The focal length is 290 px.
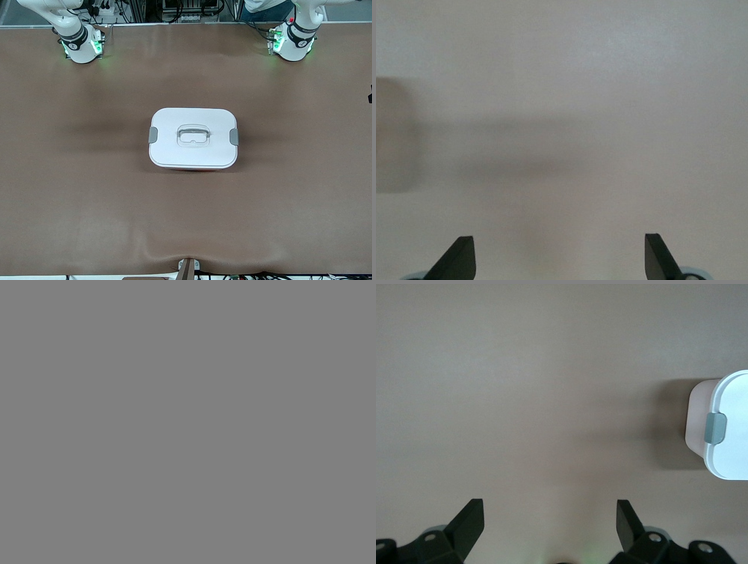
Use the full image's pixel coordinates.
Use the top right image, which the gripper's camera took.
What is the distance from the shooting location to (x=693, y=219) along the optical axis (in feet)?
2.126

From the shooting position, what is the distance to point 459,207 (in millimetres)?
682

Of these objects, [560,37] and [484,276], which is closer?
[560,37]

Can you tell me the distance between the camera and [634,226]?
662 mm

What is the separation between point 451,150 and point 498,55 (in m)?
0.231

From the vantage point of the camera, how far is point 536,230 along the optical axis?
68.2cm

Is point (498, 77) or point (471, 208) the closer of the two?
point (498, 77)

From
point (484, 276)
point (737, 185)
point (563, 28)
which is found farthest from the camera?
point (484, 276)

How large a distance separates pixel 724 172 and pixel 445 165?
622 mm

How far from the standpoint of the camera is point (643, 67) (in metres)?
0.582

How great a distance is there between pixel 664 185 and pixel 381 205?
0.652 metres

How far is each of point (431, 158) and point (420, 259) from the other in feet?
0.848

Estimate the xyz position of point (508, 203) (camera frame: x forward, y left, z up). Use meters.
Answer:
(0.671, 0.123, -0.144)

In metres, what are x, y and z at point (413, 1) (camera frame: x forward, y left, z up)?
(0.586, 0.296, 0.276)

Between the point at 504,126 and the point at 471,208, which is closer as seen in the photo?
the point at 504,126

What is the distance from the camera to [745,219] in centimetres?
63.9

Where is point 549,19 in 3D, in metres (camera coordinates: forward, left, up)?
(0.575, 0.024, 0.242)

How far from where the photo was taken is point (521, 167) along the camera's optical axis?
0.649 meters

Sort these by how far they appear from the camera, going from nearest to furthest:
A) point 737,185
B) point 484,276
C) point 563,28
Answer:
point 563,28 < point 737,185 < point 484,276

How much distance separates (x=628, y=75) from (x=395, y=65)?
48.8cm

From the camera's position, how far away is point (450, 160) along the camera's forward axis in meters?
0.658

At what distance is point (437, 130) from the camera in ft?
2.112

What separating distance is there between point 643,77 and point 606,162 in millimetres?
196
